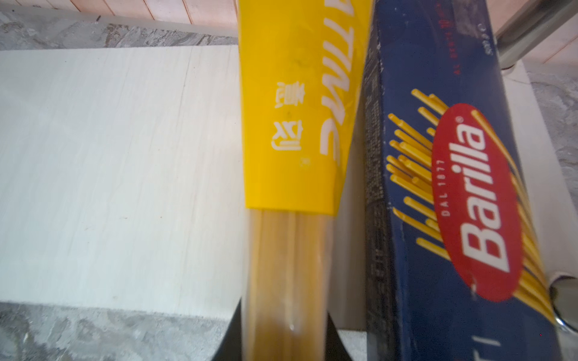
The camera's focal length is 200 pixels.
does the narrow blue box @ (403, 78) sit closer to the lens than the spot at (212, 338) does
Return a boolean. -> true
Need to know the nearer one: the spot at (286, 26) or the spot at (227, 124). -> the spot at (286, 26)
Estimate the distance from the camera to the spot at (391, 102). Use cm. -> 11.3 cm
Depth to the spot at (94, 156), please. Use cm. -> 15.7 cm
